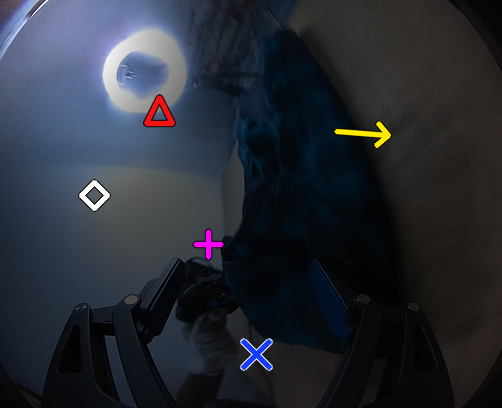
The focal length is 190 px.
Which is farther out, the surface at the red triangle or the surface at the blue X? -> The surface at the red triangle.
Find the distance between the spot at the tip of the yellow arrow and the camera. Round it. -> 11cm.
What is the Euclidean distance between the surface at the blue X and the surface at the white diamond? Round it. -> 80cm.
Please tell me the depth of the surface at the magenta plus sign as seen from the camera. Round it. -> 71cm.
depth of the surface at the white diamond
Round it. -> 61cm.
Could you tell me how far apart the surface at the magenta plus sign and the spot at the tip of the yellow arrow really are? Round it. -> 68cm.
